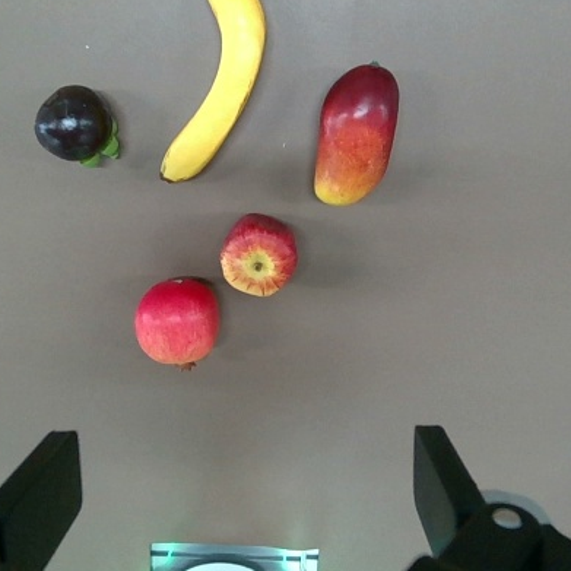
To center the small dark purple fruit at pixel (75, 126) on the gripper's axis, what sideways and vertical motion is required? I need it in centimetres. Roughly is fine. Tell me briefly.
Shift 16 centimetres left and 12 centimetres up.

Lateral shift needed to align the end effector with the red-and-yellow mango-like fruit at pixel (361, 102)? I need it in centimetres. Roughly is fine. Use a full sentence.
The left-right offset of the red-and-yellow mango-like fruit at pixel (361, 102) with respect to the end effector is 7 centimetres right.

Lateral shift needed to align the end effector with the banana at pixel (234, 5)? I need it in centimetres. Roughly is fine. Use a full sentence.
The left-right offset of the banana at pixel (234, 5) with respect to the end effector is 3 centimetres left.

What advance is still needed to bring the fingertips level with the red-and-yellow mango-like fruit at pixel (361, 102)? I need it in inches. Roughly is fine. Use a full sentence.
For the fingertips to be even with the red-and-yellow mango-like fruit at pixel (361, 102), the arm must advance 12 inches.

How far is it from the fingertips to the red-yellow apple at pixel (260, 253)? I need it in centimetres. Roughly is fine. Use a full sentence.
The separation between the fingertips and the red-yellow apple at pixel (260, 253) measures 31 centimetres.

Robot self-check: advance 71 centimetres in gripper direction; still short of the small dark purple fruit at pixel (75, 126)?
no

